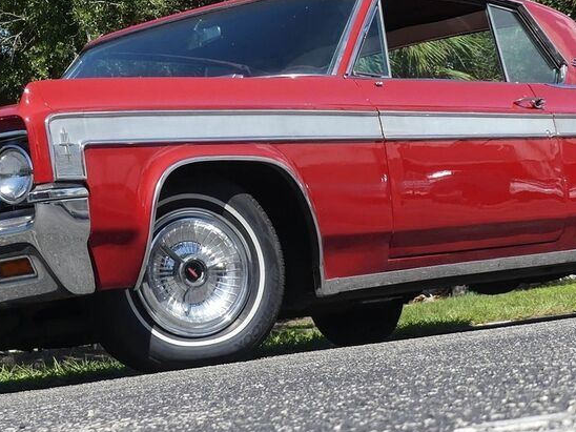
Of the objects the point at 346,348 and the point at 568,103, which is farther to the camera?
the point at 568,103

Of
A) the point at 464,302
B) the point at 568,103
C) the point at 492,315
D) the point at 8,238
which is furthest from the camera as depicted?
the point at 464,302

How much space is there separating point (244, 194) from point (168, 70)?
0.92 metres

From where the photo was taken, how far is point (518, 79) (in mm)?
5853

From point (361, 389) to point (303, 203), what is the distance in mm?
1693

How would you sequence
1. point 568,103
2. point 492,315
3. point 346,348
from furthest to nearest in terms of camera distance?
point 492,315 → point 568,103 → point 346,348

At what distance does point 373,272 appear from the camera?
15.7 ft

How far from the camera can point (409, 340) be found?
519cm

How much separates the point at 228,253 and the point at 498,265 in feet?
4.44

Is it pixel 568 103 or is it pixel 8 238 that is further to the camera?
pixel 568 103

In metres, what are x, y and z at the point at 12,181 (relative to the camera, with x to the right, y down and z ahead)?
(-0.83, -0.10, 3.95)

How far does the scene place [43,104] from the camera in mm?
3936

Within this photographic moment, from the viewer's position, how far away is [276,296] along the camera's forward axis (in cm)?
448

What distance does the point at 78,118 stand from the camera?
397cm

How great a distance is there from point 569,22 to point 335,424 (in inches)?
178

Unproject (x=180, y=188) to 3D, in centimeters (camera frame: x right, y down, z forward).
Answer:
(-35, -9, 431)

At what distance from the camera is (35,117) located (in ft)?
12.8

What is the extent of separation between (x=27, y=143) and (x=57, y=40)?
1046cm

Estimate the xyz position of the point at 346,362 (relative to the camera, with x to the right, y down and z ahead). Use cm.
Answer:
(17, 42, 384)

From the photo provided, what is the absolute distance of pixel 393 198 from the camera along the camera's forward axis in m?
4.80

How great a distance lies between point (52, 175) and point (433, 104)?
1.75 metres

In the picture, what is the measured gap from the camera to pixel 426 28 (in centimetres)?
593

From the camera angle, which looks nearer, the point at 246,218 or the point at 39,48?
the point at 246,218
